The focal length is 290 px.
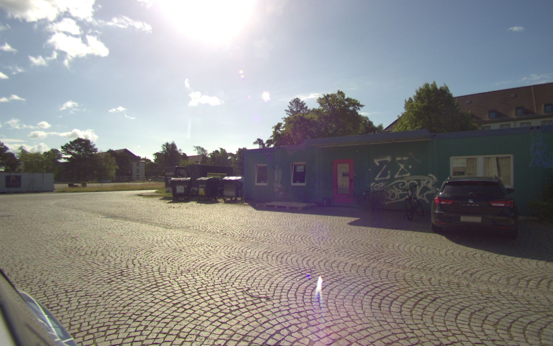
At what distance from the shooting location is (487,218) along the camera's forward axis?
6.07 m

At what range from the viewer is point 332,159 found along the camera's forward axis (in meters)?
13.6

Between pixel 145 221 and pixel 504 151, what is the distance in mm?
13026

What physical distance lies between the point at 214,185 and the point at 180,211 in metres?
4.41

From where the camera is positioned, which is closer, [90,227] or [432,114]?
[90,227]

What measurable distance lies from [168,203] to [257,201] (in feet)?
21.4

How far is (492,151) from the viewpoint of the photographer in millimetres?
10055

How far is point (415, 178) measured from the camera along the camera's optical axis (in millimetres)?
11439

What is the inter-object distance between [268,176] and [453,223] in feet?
40.0

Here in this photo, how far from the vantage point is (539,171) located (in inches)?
367

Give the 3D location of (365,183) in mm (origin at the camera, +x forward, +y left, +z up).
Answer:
(12652, -4087, -489)

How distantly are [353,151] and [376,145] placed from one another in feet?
3.31

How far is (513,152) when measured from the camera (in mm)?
9735

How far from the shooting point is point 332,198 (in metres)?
13.5

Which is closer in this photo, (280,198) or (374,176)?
(374,176)

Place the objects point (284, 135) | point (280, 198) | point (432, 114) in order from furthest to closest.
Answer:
point (284, 135)
point (432, 114)
point (280, 198)

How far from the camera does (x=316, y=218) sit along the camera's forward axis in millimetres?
10608

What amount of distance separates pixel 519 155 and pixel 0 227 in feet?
56.6

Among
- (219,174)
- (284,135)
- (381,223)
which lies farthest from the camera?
(284,135)

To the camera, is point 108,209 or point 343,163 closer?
point 343,163

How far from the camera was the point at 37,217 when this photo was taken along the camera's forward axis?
39.8 ft

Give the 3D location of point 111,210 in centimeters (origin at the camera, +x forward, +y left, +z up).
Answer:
(1546, 864, -199)

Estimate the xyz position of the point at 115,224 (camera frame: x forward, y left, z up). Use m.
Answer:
(10.35, 5.64, -1.83)
